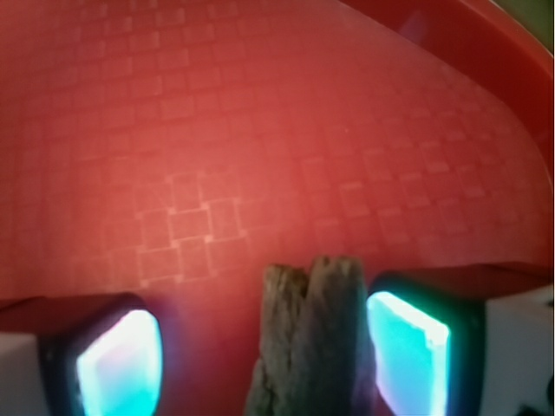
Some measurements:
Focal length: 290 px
In this image, is the spot at pixel (x=427, y=69) over 4.3 cm away from the camera? Reply YES or NO. YES.
In this image, is the spot at pixel (x=431, y=61) over 20 cm away from the camera? Reply YES or NO. NO.
In this image, is the spot at pixel (x=253, y=315) over 3 cm away from the camera? Reply YES or NO. YES.
